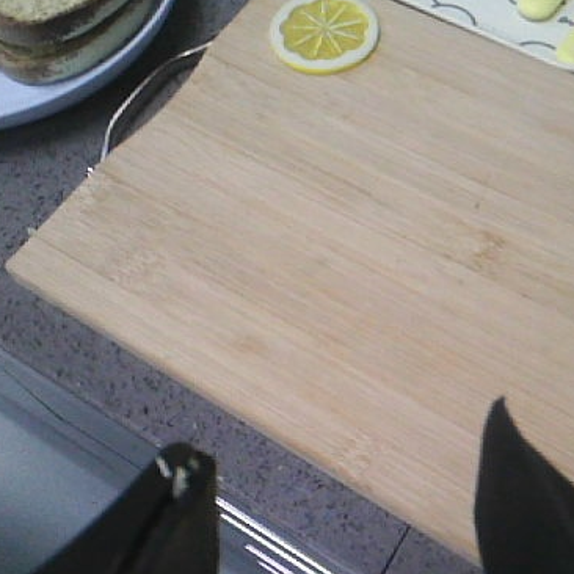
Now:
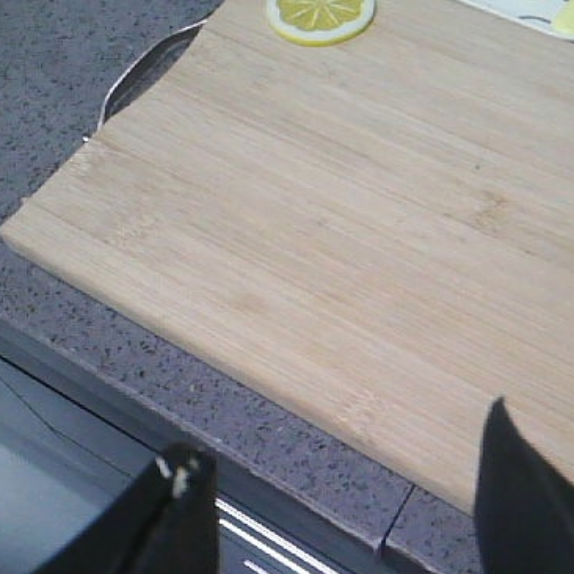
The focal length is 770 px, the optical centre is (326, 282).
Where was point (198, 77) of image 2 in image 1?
[201, 105]
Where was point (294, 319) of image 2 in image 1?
[294, 361]
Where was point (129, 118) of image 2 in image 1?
[132, 149]
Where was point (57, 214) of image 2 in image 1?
[62, 249]
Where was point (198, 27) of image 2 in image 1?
[201, 51]
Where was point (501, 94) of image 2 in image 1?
[502, 128]
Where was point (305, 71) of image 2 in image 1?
[307, 100]
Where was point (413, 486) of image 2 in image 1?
[408, 528]
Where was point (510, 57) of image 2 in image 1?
[512, 88]
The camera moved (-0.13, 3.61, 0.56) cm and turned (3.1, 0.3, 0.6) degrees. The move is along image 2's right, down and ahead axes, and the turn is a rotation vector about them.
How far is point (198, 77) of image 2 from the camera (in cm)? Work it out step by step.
Match in image 1: (201, 105)
Lens distortion: small
Without the rotation = (201, 105) rotated by (-3.1, -0.3, -0.6) degrees = (197, 150)
Shift in y = 150 − 77 = 73 px
Pixels from centre = 150 − 282 = -132 px
Depth = (focal length × move down − pixels from centre × move ahead) ÷ shift = (770 × 3.61 − (-132) × 0.56) ÷ 73 = (2779.7 − (-73.92)) ÷ 73 = 2853.62 ÷ 73 = 39.1 cm
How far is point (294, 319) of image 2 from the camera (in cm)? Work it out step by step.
Match in image 1: (294, 361)
Lens distortion: small
Without the rotation = (294, 361) rotated by (-3.1, -0.3, -0.6) degrees = (291, 404)
Shift in y = 404 − 319 = 85 px
Pixels from centre = 404 − 282 = 122 px
Depth = (focal length × move down − pixels from centre × move ahead) ÷ shift = (770 × 3.61 − 122 × 0.56) ÷ 85 = (2779.7 − 68.32) ÷ 85 = 2711.38 ÷ 85 = 31.9 cm
